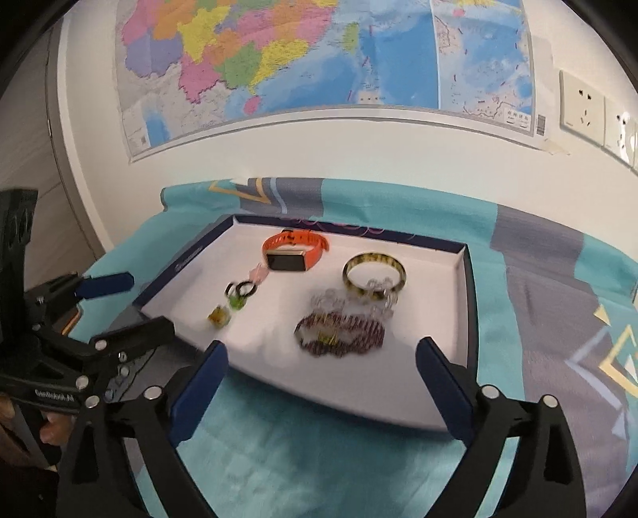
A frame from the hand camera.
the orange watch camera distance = 24.2 centimeters.
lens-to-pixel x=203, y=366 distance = 8.5 centimeters.
